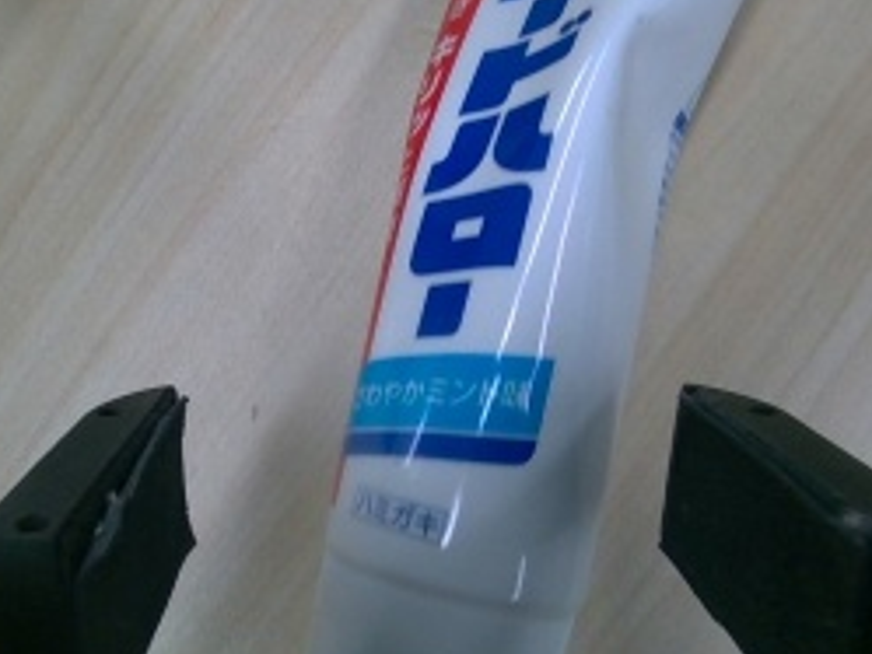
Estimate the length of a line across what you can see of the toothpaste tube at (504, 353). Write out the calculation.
True span ≈ 3.6 cm
Edges: (372, 318), (623, 385)
Span in the image = √((623 − 372)² + (385 − 318)²) = 260 px
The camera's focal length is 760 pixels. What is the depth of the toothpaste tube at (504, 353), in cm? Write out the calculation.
Distance = focal length × true span / span in the image = 760 × 3.6 / 260 = 10.5 cm
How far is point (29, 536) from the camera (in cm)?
6.6
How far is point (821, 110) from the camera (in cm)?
14.4
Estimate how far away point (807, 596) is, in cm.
7.3
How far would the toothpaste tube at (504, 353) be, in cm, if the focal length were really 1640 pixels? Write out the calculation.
Distance = focal length × true span / span in the image = 1640 × 3.6 / 260 = 22.7 cm
